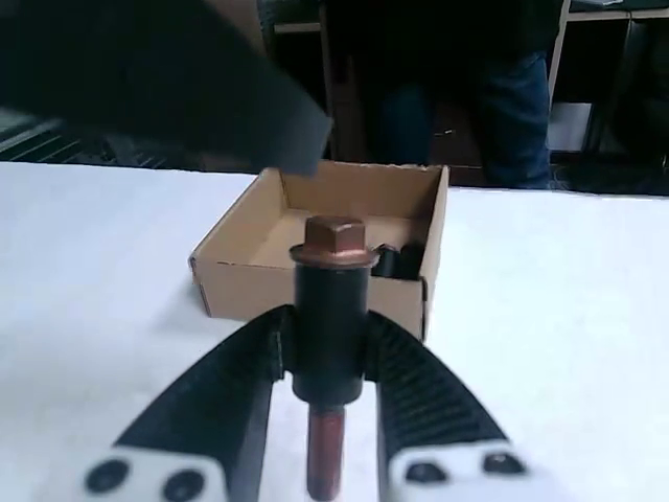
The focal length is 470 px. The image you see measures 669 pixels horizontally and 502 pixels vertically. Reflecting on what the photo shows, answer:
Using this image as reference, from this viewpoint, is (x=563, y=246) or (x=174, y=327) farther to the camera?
(x=563, y=246)

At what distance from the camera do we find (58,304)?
34.6cm

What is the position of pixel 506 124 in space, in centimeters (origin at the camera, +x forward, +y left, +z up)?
(101.0, -34.4, 27.0)

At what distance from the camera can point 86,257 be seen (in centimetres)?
39.9

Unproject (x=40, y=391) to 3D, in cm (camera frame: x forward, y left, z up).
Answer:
(27.8, 18.0, -8.2)

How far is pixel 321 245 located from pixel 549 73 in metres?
1.194

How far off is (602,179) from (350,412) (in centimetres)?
217.5

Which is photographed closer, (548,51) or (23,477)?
(23,477)

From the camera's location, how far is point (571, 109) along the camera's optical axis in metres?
2.132

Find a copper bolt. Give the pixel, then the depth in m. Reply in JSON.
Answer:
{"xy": [332, 243], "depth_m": 0.115}

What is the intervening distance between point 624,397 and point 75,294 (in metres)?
0.369

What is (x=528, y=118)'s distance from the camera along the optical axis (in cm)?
100.1

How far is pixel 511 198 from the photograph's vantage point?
443 millimetres

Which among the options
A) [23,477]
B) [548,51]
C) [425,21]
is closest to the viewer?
[23,477]

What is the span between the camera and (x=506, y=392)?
0.838 ft

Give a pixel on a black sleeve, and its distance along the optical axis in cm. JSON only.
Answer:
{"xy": [328, 324], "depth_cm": 11.9}

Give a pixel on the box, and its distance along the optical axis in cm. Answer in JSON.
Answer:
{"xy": [240, 282], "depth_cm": 29.4}

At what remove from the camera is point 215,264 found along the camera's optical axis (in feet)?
0.953

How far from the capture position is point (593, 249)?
14.31 inches

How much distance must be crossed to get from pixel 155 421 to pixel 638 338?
0.289 m
